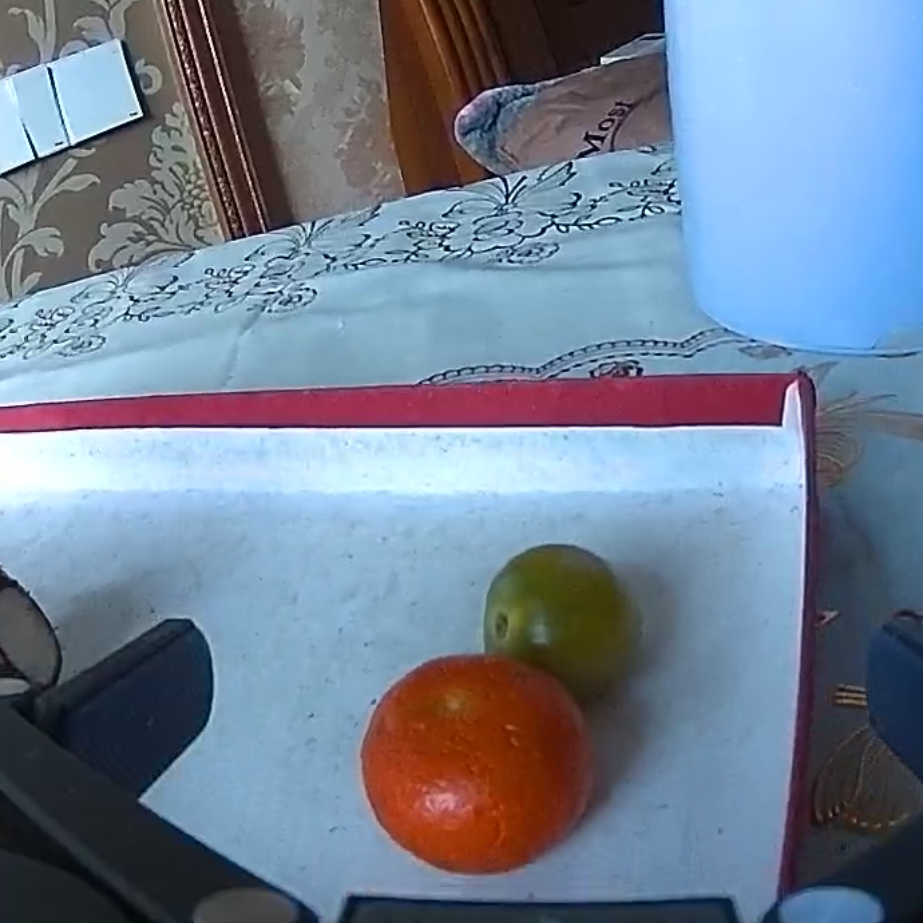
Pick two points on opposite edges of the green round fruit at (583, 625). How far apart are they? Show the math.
Actual size ≈ 3.4 cm
Edge pixels: (495, 577), (636, 654)
Size in pixels = √((636 − 495)² + (654 − 577)²) = 161 px
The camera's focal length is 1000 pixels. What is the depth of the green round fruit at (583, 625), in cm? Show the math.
Depth = focal length × actual size / size in pixels = 1000 × 3.4 / 161 = 21.1 cm
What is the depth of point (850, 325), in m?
0.34
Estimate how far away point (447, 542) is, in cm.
27.4
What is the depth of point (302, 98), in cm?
116.9
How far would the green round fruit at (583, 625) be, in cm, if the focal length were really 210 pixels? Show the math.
Depth = focal length × actual size / size in pixels = 210 × 3.4 / 161 = 4.4 cm
